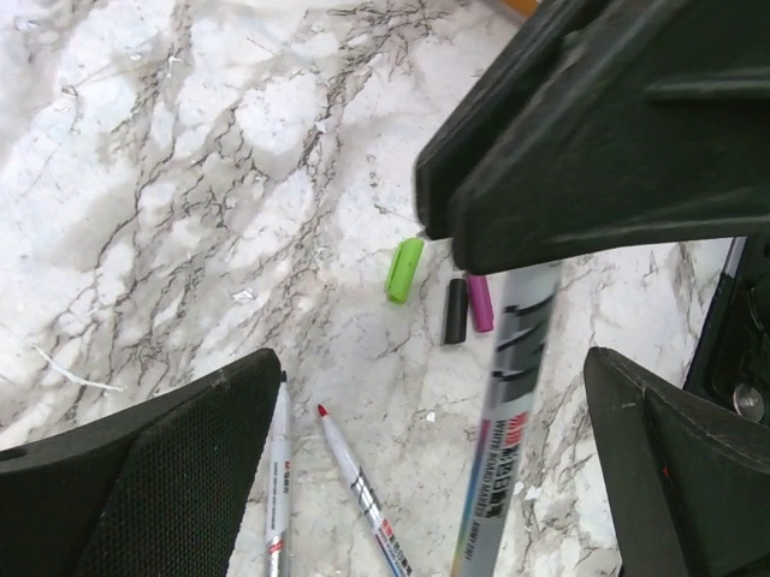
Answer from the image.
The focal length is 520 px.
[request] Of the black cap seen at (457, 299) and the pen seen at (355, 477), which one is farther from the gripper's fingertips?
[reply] black cap
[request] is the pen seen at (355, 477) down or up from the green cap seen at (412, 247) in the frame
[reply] down
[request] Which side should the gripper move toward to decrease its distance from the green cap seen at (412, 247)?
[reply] left
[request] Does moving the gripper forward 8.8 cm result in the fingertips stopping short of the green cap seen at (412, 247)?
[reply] Yes.
